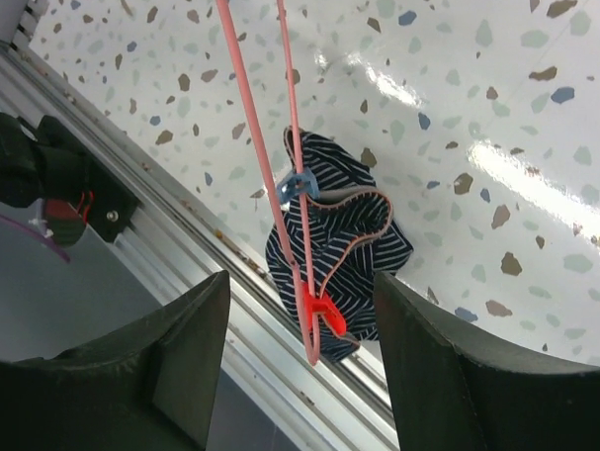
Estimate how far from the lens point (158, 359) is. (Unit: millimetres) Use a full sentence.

Along the camera's viewing axis, point (158, 359) is 75 millimeters out.

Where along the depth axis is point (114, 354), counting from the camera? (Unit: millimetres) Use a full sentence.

The distance from the camera to point (114, 354) is 70 millimeters.

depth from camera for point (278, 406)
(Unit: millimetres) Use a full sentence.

In camera coordinates, point (278, 406) has a depth of 397 millimeters.

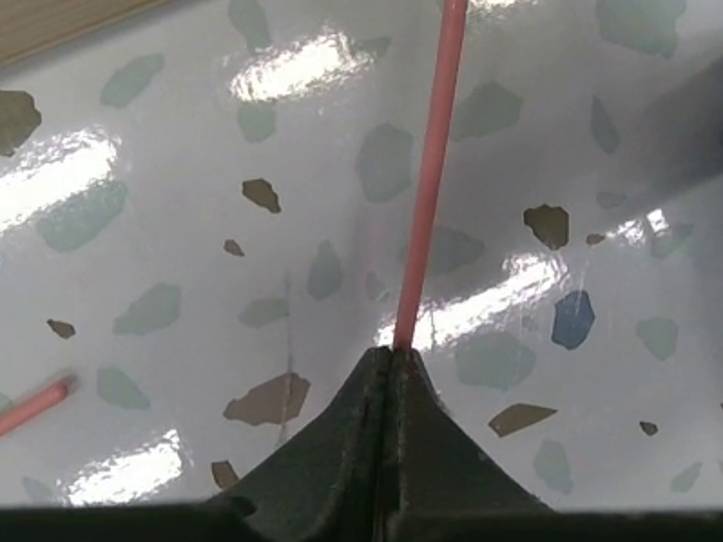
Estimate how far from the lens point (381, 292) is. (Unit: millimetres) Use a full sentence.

Along the camera's viewing axis, point (381, 292) is 176 millimeters out.

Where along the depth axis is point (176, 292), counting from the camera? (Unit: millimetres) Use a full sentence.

The distance from the camera to point (176, 292) is 170 millimeters.

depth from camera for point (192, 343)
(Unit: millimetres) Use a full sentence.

In camera coordinates, point (192, 343) has a depth of 172 millimeters.

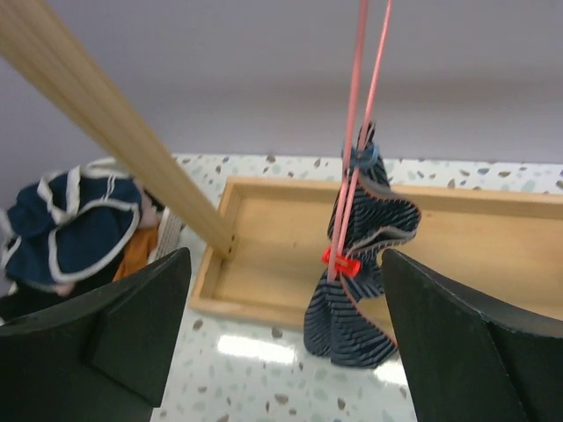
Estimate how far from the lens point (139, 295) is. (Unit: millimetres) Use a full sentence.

Along the camera's viewing axis, point (139, 295) is 98 millimeters out.

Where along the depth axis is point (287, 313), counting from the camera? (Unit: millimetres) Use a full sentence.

The distance from the camera to point (287, 313) is 484 millimeters.

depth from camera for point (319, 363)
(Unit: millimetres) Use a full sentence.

In camera coordinates, point (319, 363) has a depth of 495 millimeters.

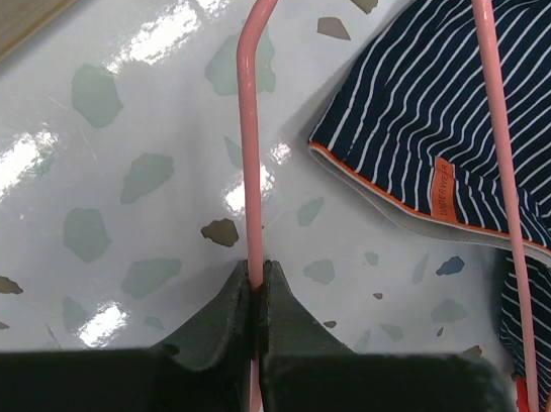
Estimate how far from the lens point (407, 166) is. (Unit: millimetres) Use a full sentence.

Along the camera's viewing axis, point (407, 166) is 151 millimeters out.

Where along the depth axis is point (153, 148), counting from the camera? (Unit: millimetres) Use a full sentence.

The distance from the camera to point (153, 148) is 131 millimeters.

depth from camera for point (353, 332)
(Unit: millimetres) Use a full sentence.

In camera coordinates, point (353, 332) has a depth of 177 millimeters.

